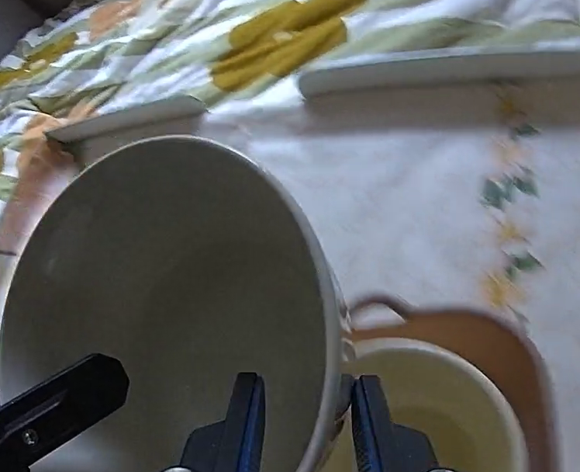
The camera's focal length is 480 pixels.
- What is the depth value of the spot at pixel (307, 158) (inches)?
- 13.9 inches
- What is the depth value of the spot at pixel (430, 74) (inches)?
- 12.4 inches
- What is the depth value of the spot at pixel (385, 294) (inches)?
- 10.7 inches
